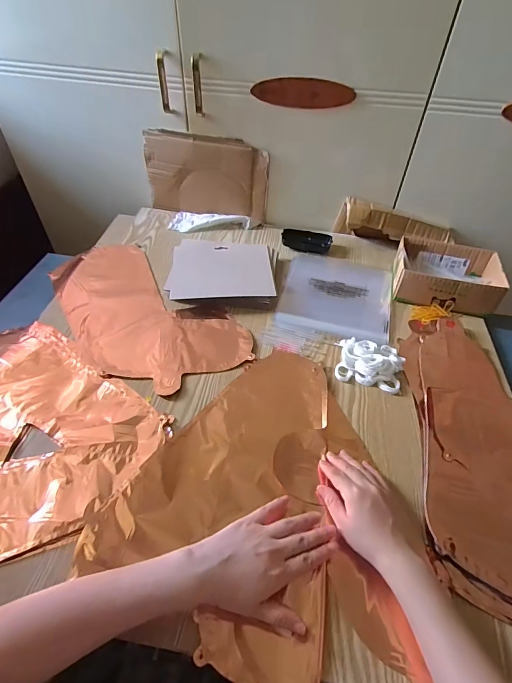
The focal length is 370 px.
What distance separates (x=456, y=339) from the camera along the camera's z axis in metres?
0.642

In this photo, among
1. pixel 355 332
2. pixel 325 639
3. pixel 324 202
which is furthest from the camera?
pixel 324 202

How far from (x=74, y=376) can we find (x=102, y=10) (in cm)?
110.5

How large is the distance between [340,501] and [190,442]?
209 millimetres

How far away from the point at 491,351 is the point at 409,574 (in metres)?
0.432

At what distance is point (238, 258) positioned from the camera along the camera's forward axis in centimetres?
75.7

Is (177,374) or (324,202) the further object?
(324,202)

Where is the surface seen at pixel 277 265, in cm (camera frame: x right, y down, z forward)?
(4.5, -16.2, 78.7)

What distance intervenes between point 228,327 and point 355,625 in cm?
44.8

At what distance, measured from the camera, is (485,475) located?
482 millimetres

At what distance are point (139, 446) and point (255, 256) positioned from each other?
0.440 metres

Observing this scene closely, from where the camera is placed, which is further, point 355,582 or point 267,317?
point 267,317

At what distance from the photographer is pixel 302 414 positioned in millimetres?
536

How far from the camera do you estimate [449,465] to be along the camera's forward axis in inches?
19.45

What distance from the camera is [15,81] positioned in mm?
921

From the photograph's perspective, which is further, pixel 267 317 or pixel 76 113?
pixel 76 113

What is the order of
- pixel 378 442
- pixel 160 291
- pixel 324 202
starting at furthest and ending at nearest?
pixel 324 202, pixel 160 291, pixel 378 442

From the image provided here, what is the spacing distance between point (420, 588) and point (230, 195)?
0.844 m

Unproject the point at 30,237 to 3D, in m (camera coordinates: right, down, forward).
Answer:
(-0.644, -0.296, 1.057)

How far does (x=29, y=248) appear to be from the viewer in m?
1.046

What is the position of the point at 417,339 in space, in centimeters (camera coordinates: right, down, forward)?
(28.3, -0.4, 64.9)

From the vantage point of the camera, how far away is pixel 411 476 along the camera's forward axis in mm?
486

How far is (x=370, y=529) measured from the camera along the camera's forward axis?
1.297 feet
